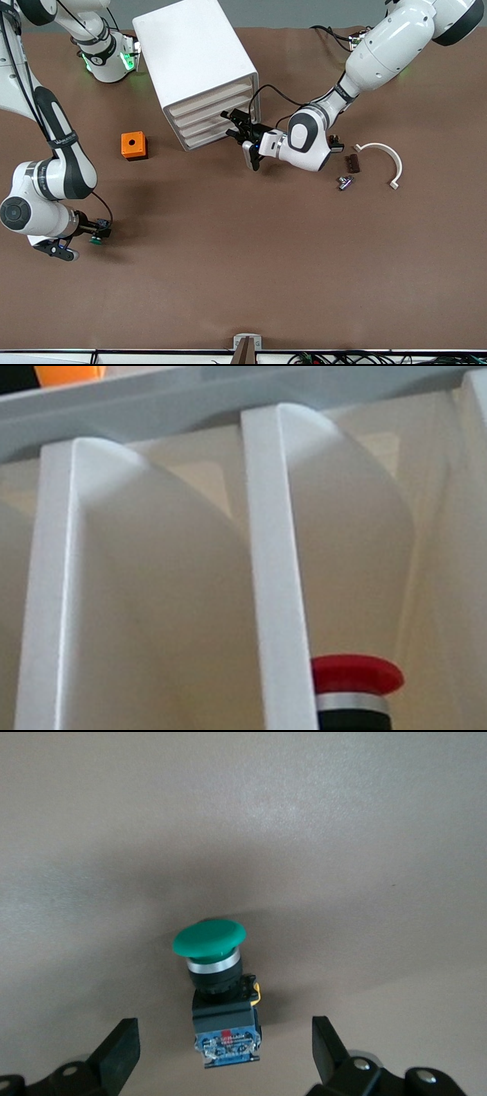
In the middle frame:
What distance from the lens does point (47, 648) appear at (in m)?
0.183

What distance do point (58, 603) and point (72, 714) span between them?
31mm

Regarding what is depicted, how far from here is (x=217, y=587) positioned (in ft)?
0.977

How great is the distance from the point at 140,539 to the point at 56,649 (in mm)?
88

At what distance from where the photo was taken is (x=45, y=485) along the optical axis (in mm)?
218

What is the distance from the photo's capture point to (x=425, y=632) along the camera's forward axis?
0.308m

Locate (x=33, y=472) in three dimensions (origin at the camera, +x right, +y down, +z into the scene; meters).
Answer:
(-0.076, -0.027, 0.246)

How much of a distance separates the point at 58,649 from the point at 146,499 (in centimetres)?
8.5

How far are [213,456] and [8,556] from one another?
0.307 ft

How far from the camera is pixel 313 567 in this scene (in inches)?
11.37

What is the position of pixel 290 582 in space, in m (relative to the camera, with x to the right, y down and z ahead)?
(0.012, 0.009, 0.188)

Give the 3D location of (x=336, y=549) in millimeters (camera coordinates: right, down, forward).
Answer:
(36, 1, 284)

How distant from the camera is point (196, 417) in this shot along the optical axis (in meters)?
0.234

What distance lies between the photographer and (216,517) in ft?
0.878

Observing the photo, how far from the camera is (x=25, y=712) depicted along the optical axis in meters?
0.173

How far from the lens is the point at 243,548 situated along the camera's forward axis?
0.280 metres

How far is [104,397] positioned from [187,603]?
10.8cm
